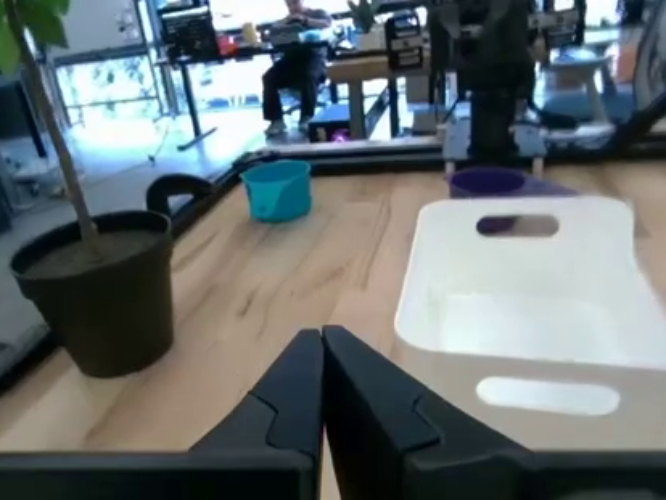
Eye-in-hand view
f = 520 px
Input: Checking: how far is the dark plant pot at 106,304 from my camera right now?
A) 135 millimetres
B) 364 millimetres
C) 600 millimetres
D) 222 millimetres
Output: B
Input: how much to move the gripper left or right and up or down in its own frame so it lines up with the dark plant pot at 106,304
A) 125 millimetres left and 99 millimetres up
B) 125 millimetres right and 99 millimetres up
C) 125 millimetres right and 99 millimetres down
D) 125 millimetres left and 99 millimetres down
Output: D
